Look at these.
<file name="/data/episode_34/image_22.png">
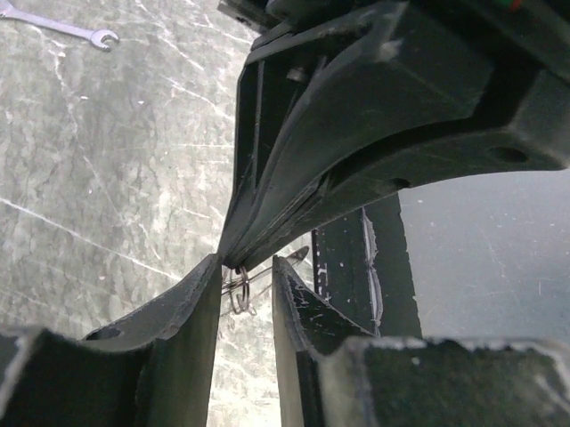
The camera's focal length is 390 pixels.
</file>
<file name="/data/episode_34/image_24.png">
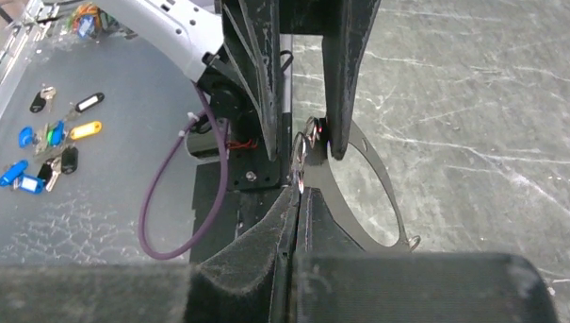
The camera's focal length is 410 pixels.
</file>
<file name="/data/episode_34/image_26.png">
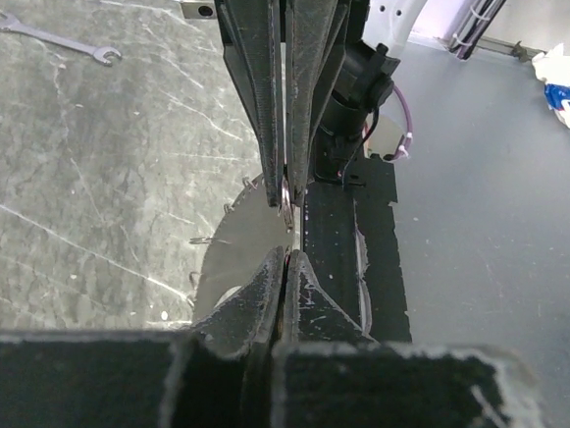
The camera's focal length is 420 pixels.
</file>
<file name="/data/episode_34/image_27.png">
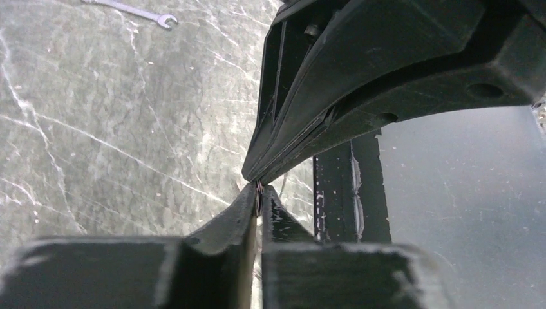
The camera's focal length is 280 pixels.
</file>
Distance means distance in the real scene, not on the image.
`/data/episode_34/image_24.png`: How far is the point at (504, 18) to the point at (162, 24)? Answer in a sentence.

I'd say 471 mm.

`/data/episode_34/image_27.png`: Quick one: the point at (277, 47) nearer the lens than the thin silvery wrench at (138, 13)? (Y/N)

Y

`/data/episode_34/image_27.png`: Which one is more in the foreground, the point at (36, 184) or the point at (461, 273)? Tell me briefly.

Looks like the point at (36, 184).

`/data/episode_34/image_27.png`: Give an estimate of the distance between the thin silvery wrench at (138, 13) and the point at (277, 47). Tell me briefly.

About 485 mm apart.

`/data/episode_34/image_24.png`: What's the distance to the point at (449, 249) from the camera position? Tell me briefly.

419 mm, roughly.

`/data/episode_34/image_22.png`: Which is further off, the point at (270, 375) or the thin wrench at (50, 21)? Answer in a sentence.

That would be the thin wrench at (50, 21).

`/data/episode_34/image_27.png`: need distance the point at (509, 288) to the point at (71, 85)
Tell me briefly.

Roughly 744 mm.

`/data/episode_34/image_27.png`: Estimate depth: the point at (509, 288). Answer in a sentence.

The camera is 427 mm from the point at (509, 288).

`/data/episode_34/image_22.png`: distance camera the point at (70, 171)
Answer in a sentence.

The point at (70, 171) sits about 413 mm away.

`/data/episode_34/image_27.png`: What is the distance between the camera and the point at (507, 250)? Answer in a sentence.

The depth is 452 mm.

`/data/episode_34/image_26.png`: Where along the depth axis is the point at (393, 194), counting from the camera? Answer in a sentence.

I'd say 547 mm.

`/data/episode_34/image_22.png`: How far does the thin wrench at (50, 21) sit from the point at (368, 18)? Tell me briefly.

approx 573 mm

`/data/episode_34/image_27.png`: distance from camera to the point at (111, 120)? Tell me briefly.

About 411 mm.

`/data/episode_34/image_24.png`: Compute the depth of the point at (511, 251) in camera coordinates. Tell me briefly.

About 401 mm from the camera.

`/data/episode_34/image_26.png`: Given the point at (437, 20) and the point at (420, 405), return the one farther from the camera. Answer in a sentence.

The point at (437, 20) is the farther one.

